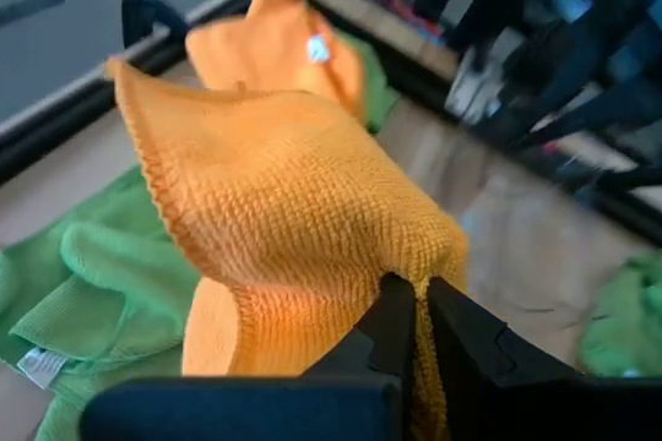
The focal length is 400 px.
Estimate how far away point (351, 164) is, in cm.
11.3
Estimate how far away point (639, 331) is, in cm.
41.5
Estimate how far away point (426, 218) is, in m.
0.11
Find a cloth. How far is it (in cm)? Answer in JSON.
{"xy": [91, 286], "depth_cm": 25.6}
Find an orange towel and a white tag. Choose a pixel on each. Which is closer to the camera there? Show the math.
Orange towel: pixel (249, 53), depth ≈ 36.6 cm
White tag: pixel (42, 361), depth ≈ 23.0 cm
Depths: 23.0 < 36.6
Closer to the camera: white tag
